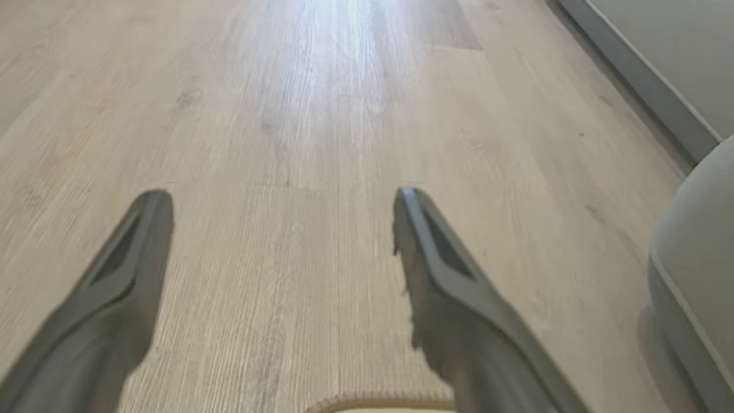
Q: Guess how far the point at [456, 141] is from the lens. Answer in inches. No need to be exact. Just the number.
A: 41
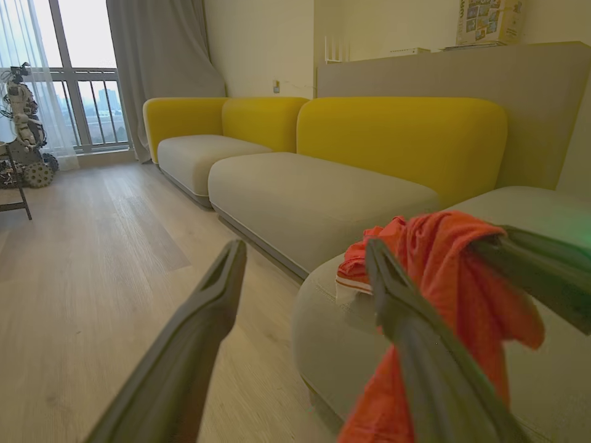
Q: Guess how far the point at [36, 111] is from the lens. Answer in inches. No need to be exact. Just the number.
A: 97
